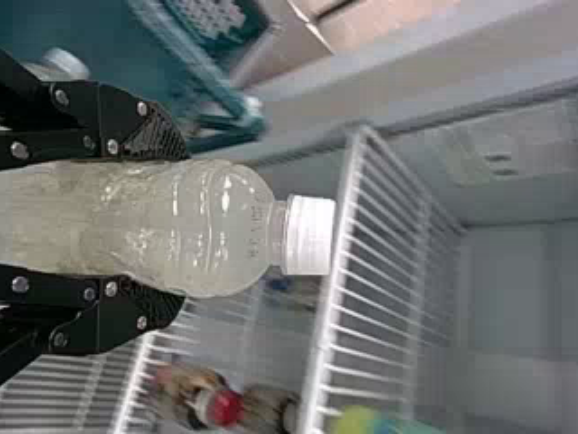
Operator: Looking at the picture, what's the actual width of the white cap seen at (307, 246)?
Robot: 0.017 m
